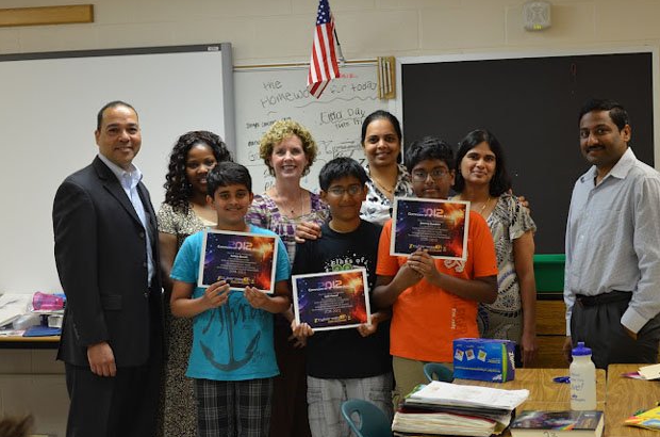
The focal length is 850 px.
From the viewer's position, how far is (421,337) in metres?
3.32

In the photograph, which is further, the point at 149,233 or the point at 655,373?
the point at 149,233

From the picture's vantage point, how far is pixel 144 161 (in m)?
5.34

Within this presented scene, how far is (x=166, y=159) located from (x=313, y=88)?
3.35 ft

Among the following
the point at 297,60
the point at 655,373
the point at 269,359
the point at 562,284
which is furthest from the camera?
the point at 297,60

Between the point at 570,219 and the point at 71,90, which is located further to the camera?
the point at 71,90

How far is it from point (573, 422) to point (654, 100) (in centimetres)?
319

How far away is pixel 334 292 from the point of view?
3.38m

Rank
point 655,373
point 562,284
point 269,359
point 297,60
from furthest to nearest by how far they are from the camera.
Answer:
point 297,60 > point 562,284 > point 269,359 > point 655,373

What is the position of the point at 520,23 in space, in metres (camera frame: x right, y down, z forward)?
(1.14, -1.16, 5.09)

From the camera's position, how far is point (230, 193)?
11.3ft

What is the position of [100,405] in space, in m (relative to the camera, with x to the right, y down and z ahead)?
(-0.93, 0.76, 3.45)

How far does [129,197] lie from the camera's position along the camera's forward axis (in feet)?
11.9

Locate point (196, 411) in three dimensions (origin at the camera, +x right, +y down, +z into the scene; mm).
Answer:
(-563, 814, 3580)

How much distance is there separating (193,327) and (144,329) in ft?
0.76

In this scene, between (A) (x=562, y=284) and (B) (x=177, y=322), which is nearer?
(B) (x=177, y=322)

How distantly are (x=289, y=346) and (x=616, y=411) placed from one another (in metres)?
1.58

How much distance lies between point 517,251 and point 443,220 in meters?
0.70

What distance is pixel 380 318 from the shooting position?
346cm

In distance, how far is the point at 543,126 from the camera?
16.8 feet

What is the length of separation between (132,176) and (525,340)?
1880 mm

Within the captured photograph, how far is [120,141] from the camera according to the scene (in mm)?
3573

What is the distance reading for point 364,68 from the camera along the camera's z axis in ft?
17.0
